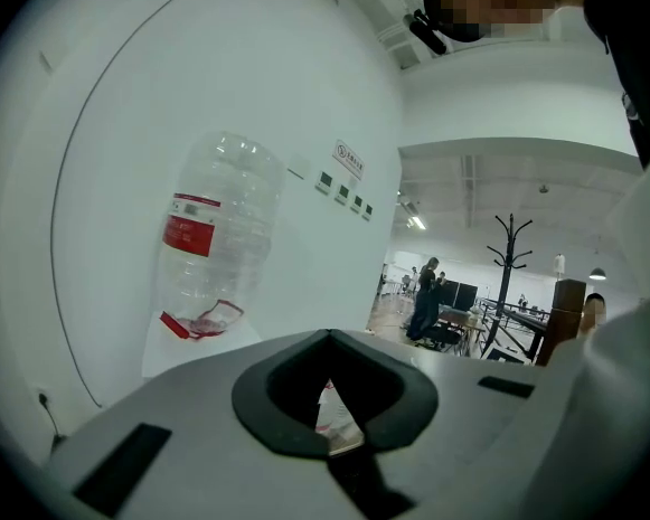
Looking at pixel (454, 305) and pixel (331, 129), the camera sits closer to pixel (331, 129).
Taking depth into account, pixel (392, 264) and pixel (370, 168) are 397.5 centimetres apart.
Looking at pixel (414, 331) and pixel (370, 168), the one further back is pixel (414, 331).
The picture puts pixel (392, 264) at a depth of 454.9 centimetres.
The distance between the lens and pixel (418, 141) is 108.3 centimetres.
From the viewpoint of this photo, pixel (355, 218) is 95.1 centimetres away.
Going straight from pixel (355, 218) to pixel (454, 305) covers 293.4 centimetres.
